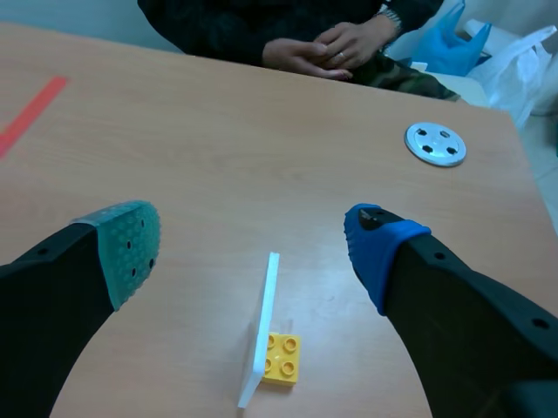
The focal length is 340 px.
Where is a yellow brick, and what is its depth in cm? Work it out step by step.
Position in the image: (282, 358)
Edges: (279, 384), (286, 334)
Span in pixels = √((286 - 279)² + (384 - 334)²) = 50 px
Physical span ≈ 3.5 cm
Distance from the camera = focal length × physical span / span in pixels = 340 × 3.5 / 50 = 23.8 cm
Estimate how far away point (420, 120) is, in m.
0.47
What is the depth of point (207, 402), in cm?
24.7
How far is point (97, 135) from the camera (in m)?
0.38
